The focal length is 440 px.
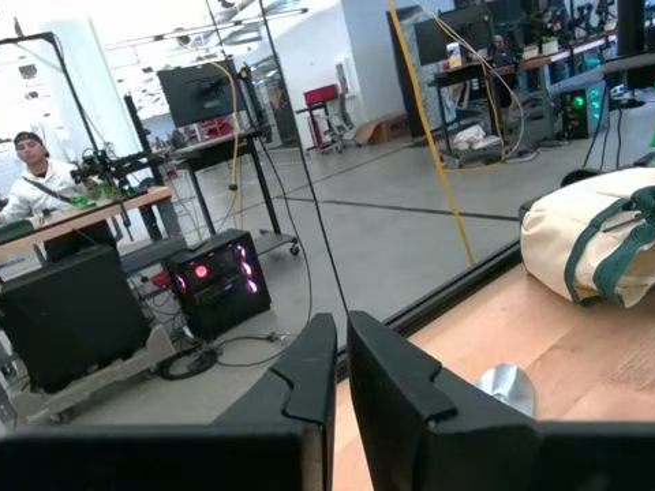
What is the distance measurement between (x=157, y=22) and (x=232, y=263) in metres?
3.395

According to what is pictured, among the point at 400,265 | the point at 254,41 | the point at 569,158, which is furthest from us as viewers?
the point at 254,41

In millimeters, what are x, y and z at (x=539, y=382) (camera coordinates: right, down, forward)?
(161, 105, 347)

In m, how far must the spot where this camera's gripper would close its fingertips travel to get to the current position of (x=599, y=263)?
0.339

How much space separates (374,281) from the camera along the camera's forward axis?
8.329ft

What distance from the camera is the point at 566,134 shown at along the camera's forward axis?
4027mm

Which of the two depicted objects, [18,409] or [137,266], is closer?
[18,409]

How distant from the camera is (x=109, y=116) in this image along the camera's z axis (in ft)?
14.247

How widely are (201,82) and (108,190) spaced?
0.942 meters

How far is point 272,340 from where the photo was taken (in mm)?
2212

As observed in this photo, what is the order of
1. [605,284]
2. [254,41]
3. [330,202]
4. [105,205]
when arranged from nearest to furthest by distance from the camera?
[605,284] → [105,205] → [330,202] → [254,41]

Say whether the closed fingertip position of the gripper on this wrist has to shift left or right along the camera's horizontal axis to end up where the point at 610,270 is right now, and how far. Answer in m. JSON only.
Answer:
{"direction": "right", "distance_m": 0.221}

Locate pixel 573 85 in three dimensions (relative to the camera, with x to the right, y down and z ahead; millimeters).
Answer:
(2033, -1330, 3811)

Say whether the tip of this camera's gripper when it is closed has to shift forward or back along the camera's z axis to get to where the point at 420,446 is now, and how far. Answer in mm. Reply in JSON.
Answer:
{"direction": "back", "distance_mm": 49}

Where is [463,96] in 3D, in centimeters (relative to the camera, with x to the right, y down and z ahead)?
(136.4, -151.4, 459.2)

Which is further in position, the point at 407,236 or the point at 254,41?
the point at 254,41

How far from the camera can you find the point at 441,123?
193.52 inches

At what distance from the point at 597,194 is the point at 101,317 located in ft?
6.978

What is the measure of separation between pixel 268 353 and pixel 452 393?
2.126m

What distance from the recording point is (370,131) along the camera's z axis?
6260 millimetres

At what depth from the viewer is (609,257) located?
36.9cm

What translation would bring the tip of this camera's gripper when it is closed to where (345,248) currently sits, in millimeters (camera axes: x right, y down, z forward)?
(121, 5, 3042)

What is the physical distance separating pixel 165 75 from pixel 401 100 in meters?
4.171

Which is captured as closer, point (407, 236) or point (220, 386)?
point (220, 386)

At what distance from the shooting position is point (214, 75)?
281.7 cm

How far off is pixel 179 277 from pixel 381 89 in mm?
4731

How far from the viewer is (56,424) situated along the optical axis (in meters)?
1.955
